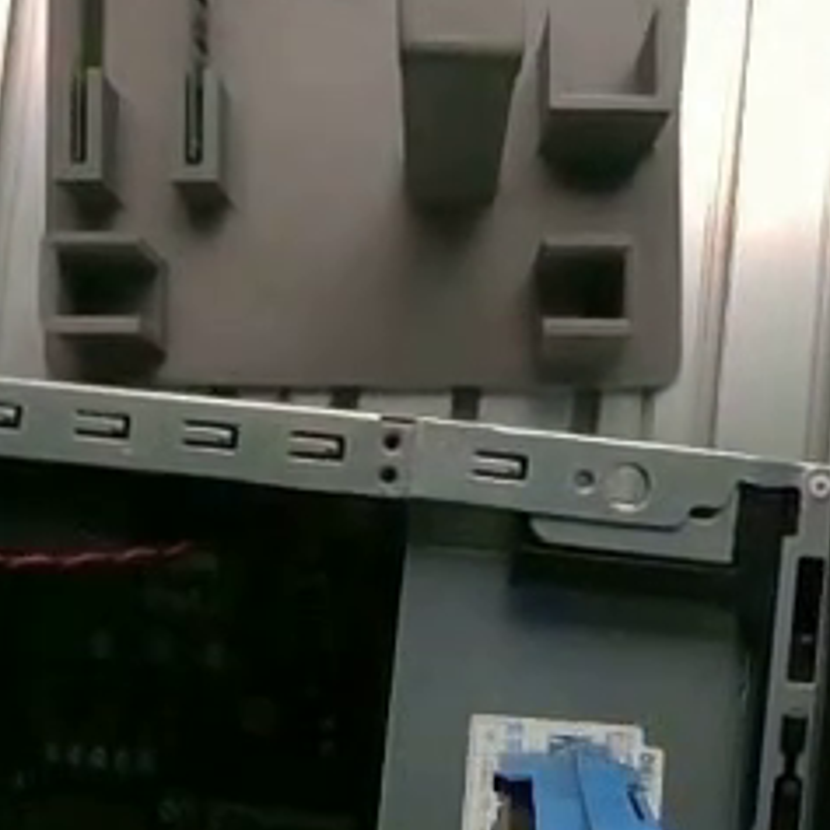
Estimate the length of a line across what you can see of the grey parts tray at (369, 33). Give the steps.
Actual size ≈ 20.3 cm
Opposite edges: (50, 50), (677, 50)
Size in pixels = 677 − 50 = 627 px
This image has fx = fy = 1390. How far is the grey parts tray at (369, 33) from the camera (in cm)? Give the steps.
Distance from the camera = focal length × actual size / size in pixels = 1390 × 20.3 / 627 = 45.0 cm
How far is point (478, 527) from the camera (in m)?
0.300
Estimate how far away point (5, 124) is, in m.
0.456
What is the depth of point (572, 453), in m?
0.288
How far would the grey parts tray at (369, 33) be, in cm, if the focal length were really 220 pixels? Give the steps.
Distance from the camera = focal length × actual size / size in pixels = 220 × 20.3 / 627 = 7.1 cm
